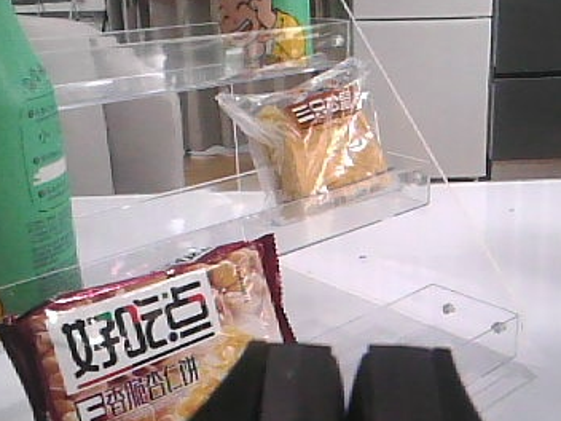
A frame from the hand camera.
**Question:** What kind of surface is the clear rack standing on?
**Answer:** It's standing on a smooth white tabletop.

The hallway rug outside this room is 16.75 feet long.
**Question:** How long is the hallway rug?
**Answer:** 16.75 feet long

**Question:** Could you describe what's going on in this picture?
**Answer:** A clear, tiered display rack holds packaged snacks, with a red-edged packet low down and a clear-wrapped golden-brown item on a step above. Part of a green bottle shows on the left, and dark gripper fingers reach in from the bottom. Pale cabinets or appliances stand in the background.

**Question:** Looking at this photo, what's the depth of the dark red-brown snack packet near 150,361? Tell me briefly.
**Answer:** 36.4 centimetres, roughly.

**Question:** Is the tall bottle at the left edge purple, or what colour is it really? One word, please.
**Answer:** Green

